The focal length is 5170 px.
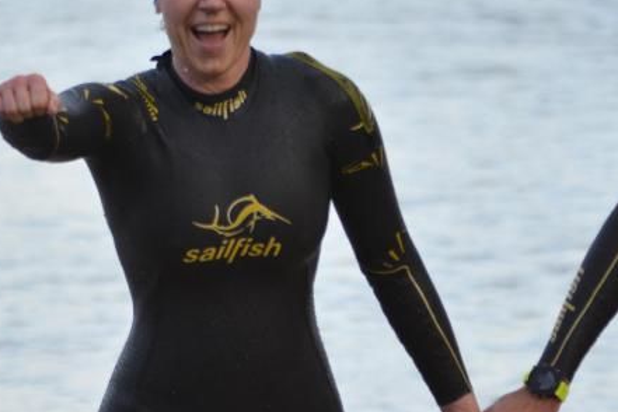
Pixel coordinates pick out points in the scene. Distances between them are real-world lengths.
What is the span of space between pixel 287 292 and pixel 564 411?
9.73 metres

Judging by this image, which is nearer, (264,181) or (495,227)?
(264,181)

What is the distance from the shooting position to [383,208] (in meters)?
10.6

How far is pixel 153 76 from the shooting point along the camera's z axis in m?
10.4

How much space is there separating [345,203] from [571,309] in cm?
67

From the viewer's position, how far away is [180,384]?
10213 millimetres

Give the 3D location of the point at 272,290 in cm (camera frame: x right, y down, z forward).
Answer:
(-7, 17, 1033)

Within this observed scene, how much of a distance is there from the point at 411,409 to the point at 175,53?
9.88 meters

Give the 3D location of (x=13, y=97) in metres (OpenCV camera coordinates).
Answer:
(-0.54, -0.20, 9.48)

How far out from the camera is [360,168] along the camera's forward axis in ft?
34.4

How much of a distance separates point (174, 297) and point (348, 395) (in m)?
10.2

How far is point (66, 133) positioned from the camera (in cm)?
976

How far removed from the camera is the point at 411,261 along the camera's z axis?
10.7m

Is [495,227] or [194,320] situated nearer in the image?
[194,320]

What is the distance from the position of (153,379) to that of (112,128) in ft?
1.68

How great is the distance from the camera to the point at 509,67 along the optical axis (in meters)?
34.4

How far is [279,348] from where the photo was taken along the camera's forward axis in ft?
34.0

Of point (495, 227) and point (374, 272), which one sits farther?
point (495, 227)

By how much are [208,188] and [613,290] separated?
1.22 metres

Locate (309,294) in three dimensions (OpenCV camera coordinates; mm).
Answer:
(0, 182, 10551)

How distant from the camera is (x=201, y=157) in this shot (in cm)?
1019
